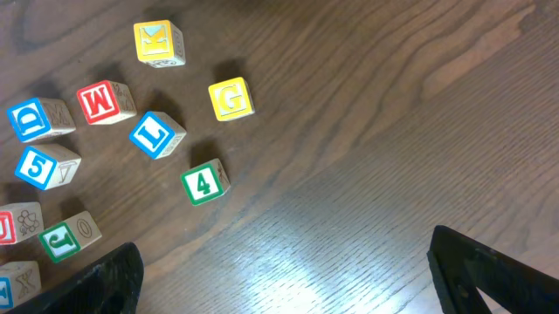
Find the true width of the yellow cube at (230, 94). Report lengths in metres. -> Approximately 0.03 metres.
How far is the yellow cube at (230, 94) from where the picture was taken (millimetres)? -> I'd say 235 millimetres.
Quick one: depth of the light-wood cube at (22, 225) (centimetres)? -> 26 centimetres, roughly.
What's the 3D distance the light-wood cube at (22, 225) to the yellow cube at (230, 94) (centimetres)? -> Straight line: 23 centimetres.
